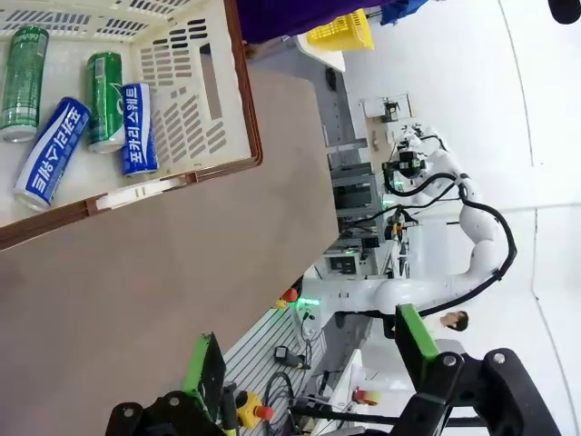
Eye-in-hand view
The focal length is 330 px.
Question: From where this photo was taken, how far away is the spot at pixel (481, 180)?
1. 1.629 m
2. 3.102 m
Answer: 2

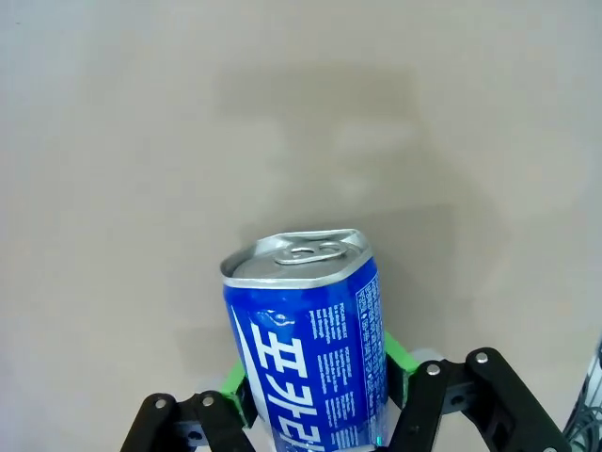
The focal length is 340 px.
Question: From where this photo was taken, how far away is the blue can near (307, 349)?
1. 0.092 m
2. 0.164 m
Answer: 1

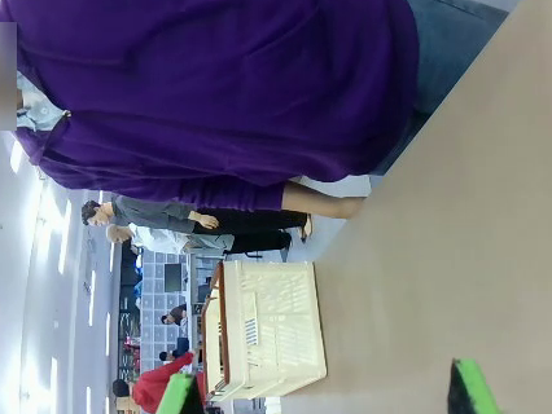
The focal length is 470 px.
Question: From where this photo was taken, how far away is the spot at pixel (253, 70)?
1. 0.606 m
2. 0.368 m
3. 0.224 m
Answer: 1

